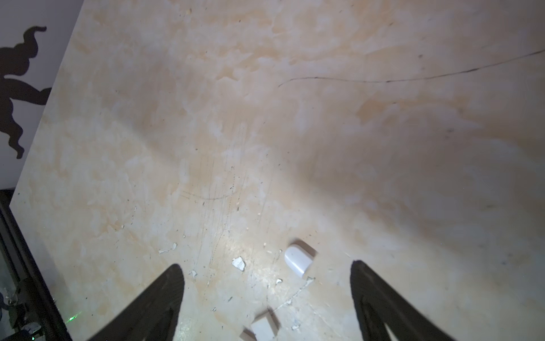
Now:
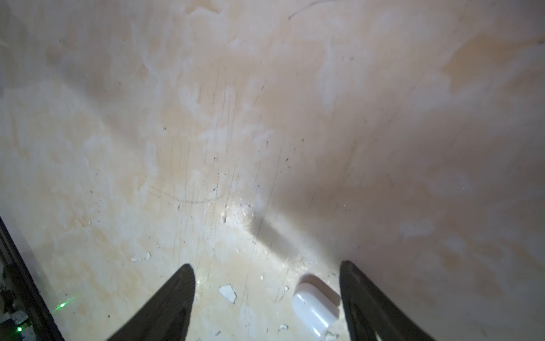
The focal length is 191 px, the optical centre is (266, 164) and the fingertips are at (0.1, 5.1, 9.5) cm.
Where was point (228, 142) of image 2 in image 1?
[241, 156]
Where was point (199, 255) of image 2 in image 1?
[218, 238]
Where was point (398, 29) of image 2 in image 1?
[334, 94]
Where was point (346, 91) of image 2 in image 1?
[311, 125]
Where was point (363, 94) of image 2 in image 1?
[319, 126]
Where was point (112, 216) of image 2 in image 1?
[145, 218]
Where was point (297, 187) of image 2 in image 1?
[286, 181]
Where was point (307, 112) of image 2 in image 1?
[290, 136]
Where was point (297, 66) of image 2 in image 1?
[284, 111]
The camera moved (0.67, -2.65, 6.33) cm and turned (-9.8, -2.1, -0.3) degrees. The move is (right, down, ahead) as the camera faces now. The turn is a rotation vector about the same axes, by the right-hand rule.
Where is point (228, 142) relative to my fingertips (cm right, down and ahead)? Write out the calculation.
Same point in image 1: (241, 156)
Lens distortion: small
With the camera's turn undone = (241, 156) rotated by (9.8, 2.1, 0.3) degrees = (248, 123)
Parallax in x = 248 - 228 = 20 px
Pixels from centre = 248 - 266 = -18 px
Depth = (focal length * move right - pixels from centre * move ahead) / parallax = (191 * 0.67 - (-18) * 6.33) / 20 = (127.97 - (-113.94)) / 20 = 241.91 / 20 = 12.1 cm
Right of the camera = (x - centre x) * depth / focal length = (228 - 266) * 12.1 / 191 = -2.4 cm
Down from the camera = (y - centre y) * depth / focal length = (142 - 164) * 12.1 / 191 = -1.4 cm
From the fingertips = (right, down, depth) - fingertips = (-2.4, -1.4, 12.1) - (0.1, 5.1, 9.5) = (-2.5, -6.5, 2.6) cm
Is that point where the fingertips would close? no
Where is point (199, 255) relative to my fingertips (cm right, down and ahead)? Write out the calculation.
Same point in image 1: (218, 238)
Lens distortion: small
With the camera's turn undone = (218, 238) rotated by (9.8, 2.1, 0.3) degrees = (227, 202)
Parallax in y = 202 - 255 = -53 px
Pixels from centre = 202 - 164 = 38 px
Depth = (focal length * move down - pixels from centre * move ahead) / parallax = (191 * (-2.65) - 38 * 6.33) / (-53) = (-506.15 - 240.54) / (-53) = -746.69 / (-53) = 14.1 cm
Right of the camera: about -4.9 cm
Down from the camera: about 6.3 cm
From the fingertips = (right, down, depth) - fingertips = (-4.9, 6.3, 14.1) - (0.1, 5.1, 9.5) = (-5.0, 1.2, 4.6) cm
Is that point where the fingertips would close? no
